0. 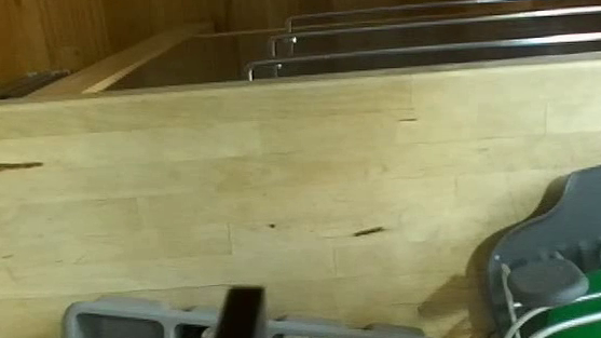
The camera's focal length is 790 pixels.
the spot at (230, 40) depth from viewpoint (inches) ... 55.7
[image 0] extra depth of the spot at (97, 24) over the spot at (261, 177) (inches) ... 35.2
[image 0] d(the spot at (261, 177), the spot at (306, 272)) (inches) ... 3.0
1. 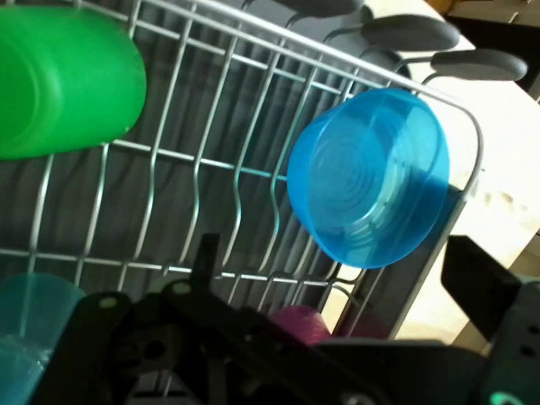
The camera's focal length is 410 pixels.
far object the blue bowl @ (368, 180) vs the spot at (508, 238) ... spot at (508, 238)
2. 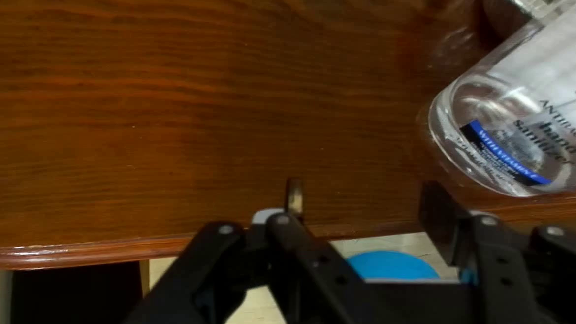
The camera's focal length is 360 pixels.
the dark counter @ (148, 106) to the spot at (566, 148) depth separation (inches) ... 3.3
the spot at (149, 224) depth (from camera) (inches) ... 9.4
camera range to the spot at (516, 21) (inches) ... 11.2
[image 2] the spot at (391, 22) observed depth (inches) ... 11.3
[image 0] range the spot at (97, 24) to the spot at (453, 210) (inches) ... 41.1
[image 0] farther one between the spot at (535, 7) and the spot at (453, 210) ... spot at (535, 7)
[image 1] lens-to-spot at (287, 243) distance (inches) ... 13.8
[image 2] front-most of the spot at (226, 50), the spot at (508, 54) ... spot at (508, 54)
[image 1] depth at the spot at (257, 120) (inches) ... 12.2
